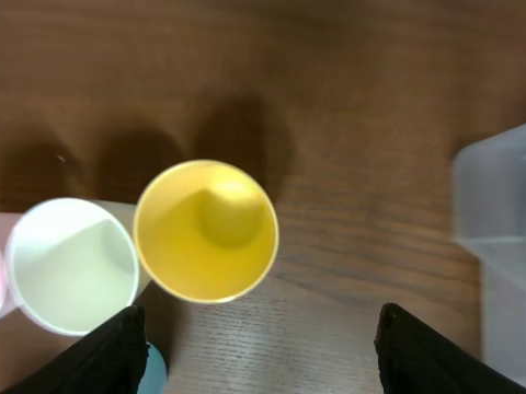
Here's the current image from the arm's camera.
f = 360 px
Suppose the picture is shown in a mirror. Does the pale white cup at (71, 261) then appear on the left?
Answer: no
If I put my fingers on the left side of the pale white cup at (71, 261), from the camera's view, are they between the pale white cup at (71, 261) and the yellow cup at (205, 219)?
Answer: no
